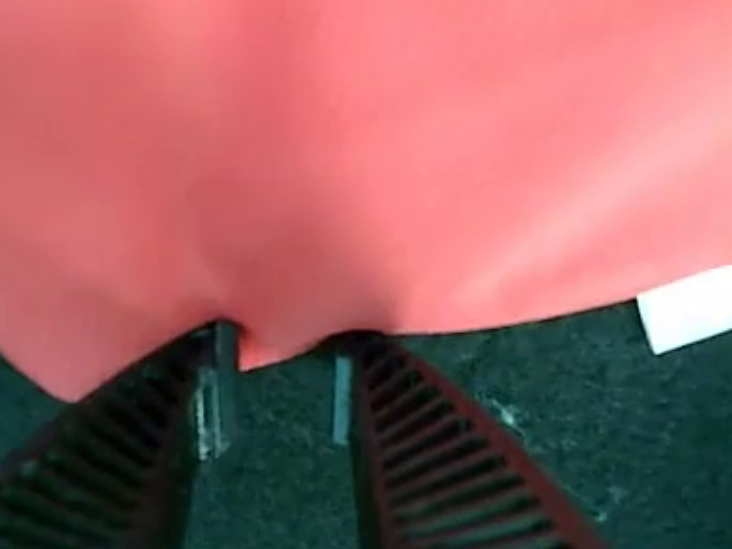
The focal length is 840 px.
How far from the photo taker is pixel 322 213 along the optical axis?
119mm

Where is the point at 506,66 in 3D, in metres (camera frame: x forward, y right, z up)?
(0.110, 0.018, 0.027)

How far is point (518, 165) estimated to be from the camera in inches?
4.60

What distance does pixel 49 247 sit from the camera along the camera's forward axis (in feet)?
0.390

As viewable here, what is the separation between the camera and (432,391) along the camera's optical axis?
10.6 cm

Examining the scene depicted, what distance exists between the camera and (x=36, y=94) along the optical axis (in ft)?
0.356

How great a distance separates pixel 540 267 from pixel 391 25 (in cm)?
4.3

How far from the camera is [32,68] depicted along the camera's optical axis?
107 millimetres

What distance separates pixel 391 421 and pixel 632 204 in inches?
1.89

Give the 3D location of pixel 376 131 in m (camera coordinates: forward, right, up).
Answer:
(0.113, 0.001, 0.019)

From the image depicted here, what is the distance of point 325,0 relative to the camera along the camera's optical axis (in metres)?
0.106

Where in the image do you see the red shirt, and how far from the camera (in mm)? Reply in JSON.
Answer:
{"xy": [323, 32], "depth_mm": 107}

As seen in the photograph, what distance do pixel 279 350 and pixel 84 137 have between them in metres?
0.044

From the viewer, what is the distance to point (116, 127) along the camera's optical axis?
11.2cm

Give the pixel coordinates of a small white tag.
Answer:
(697,309)

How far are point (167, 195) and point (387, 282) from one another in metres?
0.035
